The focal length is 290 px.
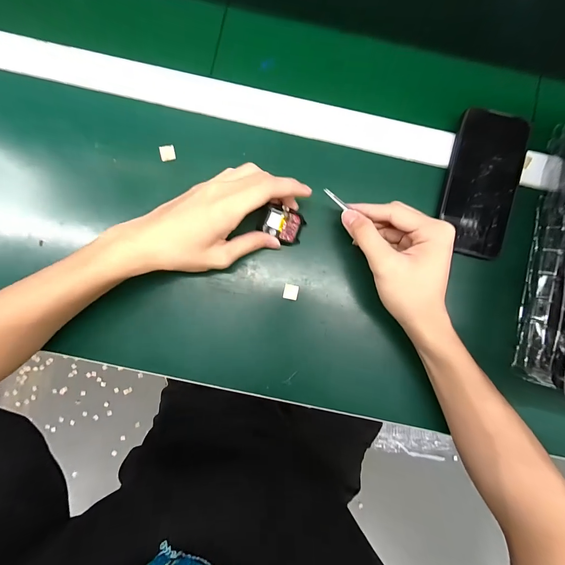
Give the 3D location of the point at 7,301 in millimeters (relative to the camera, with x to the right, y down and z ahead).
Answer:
(-248, 17, 260)

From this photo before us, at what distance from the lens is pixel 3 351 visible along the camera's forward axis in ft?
0.870

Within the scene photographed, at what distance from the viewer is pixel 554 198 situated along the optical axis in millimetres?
318

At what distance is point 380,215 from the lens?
0.278m

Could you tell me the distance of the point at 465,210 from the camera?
435mm

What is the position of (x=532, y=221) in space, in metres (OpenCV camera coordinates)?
(0.291, -0.071, 0.335)

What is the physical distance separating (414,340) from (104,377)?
3.681 feet

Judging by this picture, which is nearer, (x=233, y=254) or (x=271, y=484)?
(x=233, y=254)

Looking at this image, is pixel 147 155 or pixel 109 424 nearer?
pixel 147 155

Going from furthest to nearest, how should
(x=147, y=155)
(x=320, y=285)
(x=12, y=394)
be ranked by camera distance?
(x=12, y=394) → (x=147, y=155) → (x=320, y=285)

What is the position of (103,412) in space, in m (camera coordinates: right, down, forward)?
(-0.641, 0.464, 1.033)

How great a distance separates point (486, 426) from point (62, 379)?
1.262m

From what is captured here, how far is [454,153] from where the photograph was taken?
0.330 m

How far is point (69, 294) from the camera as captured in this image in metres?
0.258

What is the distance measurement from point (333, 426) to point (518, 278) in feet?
1.162

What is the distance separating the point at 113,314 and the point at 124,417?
35.70 inches

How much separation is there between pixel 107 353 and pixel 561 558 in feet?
1.562

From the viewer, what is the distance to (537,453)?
275mm

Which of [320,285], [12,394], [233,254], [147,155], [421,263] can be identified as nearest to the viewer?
[421,263]

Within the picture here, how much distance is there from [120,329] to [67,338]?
5.1 centimetres

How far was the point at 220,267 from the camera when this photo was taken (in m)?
0.293

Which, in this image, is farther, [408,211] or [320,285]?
[320,285]

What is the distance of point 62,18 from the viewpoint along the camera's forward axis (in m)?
0.667
